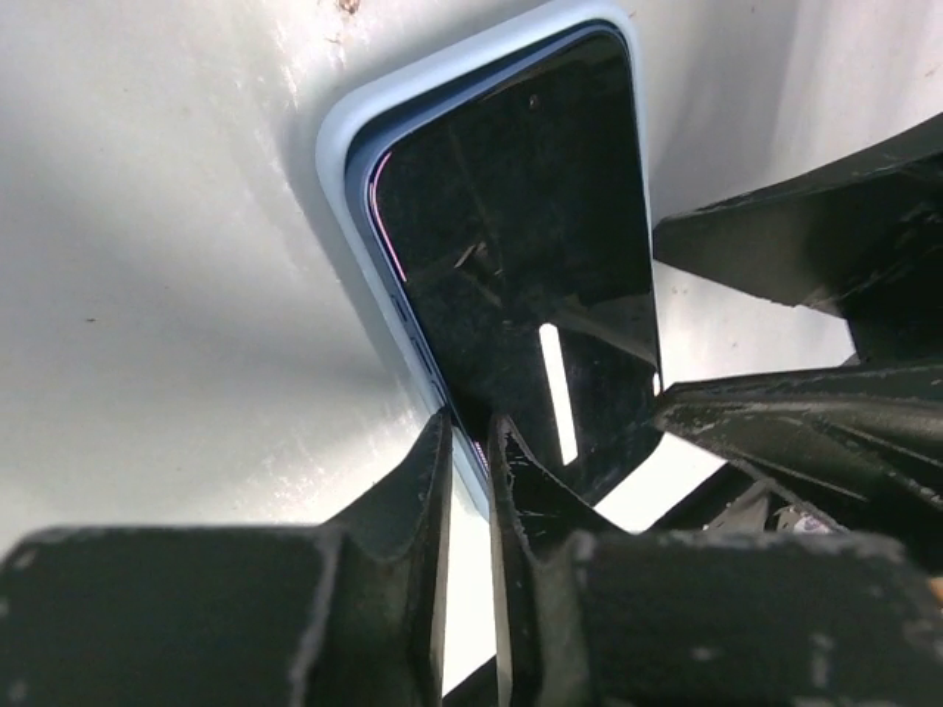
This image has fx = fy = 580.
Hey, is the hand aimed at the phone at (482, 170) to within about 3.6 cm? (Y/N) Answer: N
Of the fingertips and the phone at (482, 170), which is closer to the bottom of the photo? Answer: The fingertips are nearer the bottom of the photo than the phone at (482, 170).
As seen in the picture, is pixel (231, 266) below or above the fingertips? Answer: Pixel (231, 266) appears above the fingertips in the picture.
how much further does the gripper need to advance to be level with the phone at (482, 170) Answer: 21 mm or so.
